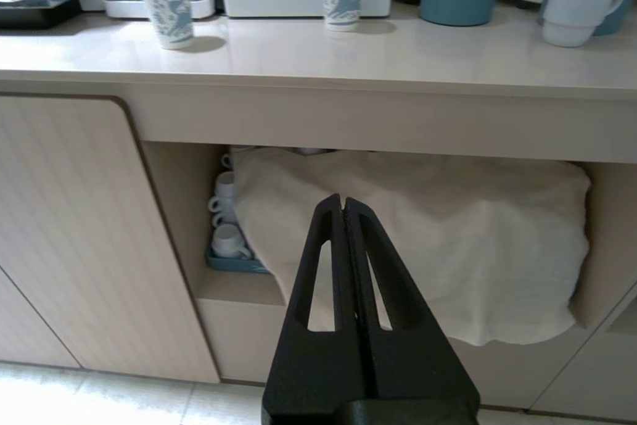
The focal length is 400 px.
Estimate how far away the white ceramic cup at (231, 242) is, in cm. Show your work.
Actual size ≈ 7.1 cm
Edge pixels: (231, 257), (233, 225)
Apparent size = √((233 − 231)² + (257 − 225)²) = 32 px
Depth = focal length × actual size ÷ apparent size = 400 × 7.1 ÷ 32 = 88.8 cm
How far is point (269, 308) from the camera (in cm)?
85.1
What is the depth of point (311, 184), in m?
0.836
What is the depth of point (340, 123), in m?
0.542
